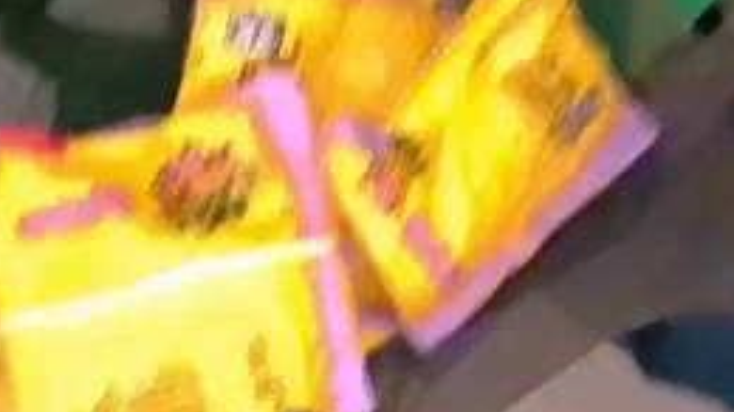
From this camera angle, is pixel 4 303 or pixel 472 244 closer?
pixel 4 303

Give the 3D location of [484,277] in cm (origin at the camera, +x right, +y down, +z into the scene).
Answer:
(2.9, 1.8, 22.7)

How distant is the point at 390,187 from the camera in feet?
0.692

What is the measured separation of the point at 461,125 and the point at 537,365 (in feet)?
0.184

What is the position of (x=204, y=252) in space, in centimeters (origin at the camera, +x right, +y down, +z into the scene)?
(-3.4, 1.0, 19.2)

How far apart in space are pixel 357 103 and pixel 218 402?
0.073 meters

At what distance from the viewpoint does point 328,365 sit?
20.1cm

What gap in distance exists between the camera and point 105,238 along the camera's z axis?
0.186 meters

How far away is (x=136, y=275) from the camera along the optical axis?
0.188m

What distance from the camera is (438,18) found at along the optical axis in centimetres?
21.5

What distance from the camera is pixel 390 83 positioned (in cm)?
21.0

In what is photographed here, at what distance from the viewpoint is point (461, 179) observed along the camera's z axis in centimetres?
21.2

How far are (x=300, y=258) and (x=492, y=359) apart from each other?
0.187ft

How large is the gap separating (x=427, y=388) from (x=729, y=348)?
274mm

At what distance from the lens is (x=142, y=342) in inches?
7.51

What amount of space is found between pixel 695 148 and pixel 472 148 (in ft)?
0.156

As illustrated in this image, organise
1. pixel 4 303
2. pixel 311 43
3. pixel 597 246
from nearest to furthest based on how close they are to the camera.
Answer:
pixel 4 303 < pixel 311 43 < pixel 597 246

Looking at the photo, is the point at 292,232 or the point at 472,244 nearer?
the point at 292,232

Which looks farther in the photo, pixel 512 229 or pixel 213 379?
pixel 512 229

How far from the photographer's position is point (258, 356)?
19.8 centimetres

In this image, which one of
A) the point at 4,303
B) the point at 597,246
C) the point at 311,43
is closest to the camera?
the point at 4,303

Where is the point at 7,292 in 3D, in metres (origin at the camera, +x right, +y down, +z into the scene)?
(-0.073, 0.017, 0.182)
